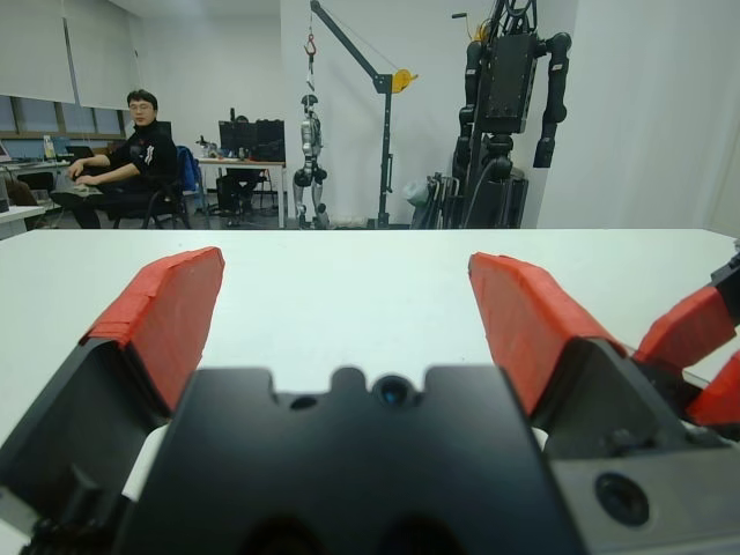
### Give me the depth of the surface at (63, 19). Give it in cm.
319.5 centimetres.

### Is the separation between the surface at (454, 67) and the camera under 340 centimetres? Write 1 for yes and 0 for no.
1

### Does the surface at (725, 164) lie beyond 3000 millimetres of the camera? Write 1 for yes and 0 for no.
0

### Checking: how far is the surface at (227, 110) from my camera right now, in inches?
146.8 inches.

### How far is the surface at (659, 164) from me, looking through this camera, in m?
1.855 metres.

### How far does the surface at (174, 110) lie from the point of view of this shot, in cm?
381.2 centimetres.

